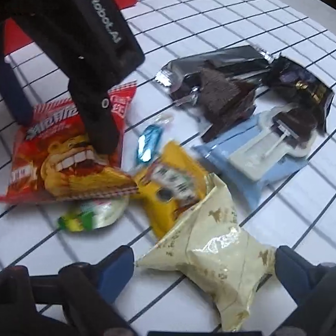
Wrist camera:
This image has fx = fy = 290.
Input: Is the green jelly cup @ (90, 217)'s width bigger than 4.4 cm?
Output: No.
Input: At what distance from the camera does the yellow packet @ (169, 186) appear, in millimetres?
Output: 181 mm.
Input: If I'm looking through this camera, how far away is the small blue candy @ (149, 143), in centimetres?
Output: 20.9 cm.
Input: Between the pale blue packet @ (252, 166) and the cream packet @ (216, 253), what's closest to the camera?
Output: The cream packet.
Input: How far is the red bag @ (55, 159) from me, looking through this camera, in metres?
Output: 0.163 m.
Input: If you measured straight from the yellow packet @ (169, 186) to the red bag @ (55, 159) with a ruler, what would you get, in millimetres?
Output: 74 mm.
